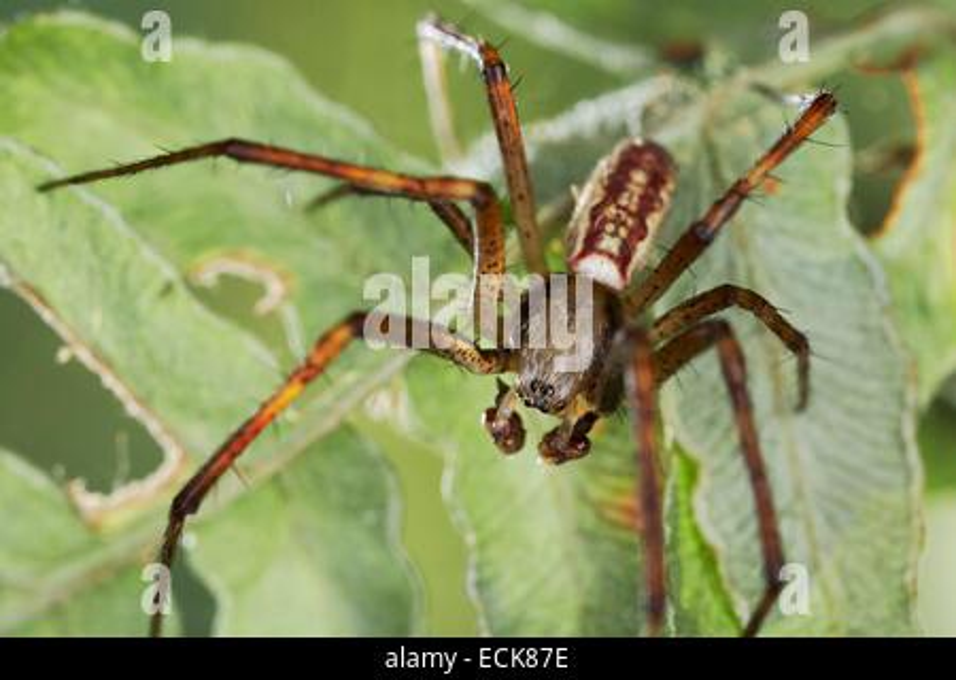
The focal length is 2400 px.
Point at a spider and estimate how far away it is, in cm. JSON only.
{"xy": [587, 260], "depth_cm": 7.9}
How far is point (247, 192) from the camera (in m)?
0.076
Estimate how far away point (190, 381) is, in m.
0.075
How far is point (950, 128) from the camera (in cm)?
8.2
